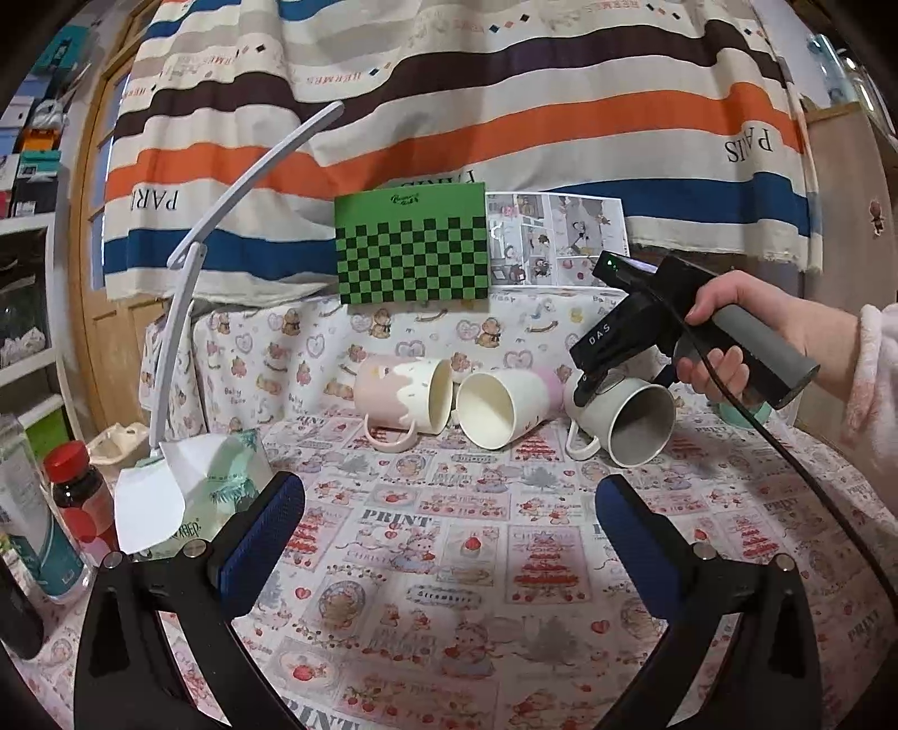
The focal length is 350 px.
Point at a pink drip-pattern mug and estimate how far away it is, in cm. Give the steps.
Position in the image: (404, 402)
Opposite edges: (400, 451), (404, 357)
Apparent size = √((404 - 400)² + (451 - 357)²) = 94 px
Physical size ≈ 9.7 cm
Distance = focal length × physical size / apparent size = 350 × 9.7 / 94 = 36.1 cm
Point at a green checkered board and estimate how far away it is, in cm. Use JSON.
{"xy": [413, 242], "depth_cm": 35.5}
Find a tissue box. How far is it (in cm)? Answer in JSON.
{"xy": [225, 478], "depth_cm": 19.5}
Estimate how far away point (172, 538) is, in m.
0.16
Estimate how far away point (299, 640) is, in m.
0.13
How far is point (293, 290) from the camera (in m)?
0.44
